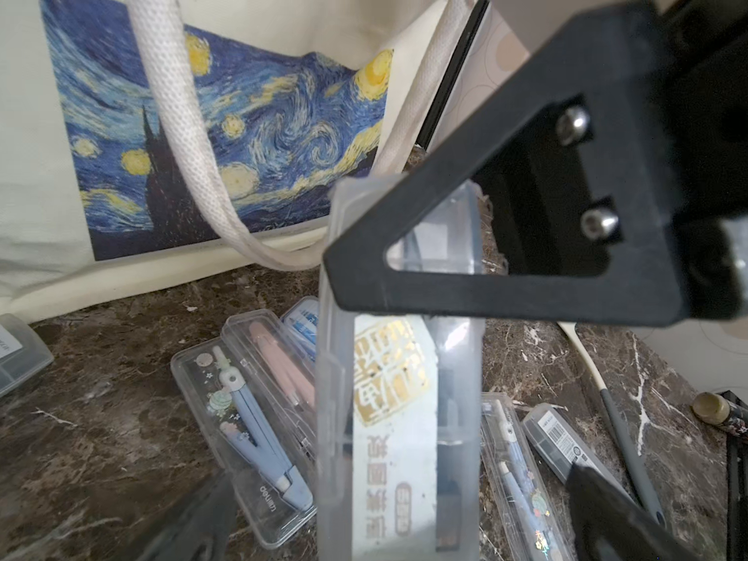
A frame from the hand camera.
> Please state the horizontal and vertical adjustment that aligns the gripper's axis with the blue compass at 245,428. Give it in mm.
Shift 103 millimeters left and 87 millimeters down.
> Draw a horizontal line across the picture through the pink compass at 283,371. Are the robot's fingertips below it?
Yes.
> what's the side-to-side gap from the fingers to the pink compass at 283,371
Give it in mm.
Estimate: 89 millimeters left.
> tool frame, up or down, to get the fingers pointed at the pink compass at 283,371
The gripper should go down.
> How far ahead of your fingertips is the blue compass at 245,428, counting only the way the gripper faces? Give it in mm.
About 100 millimeters.
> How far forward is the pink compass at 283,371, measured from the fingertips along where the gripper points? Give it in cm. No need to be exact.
14 centimeters from the fingertips.
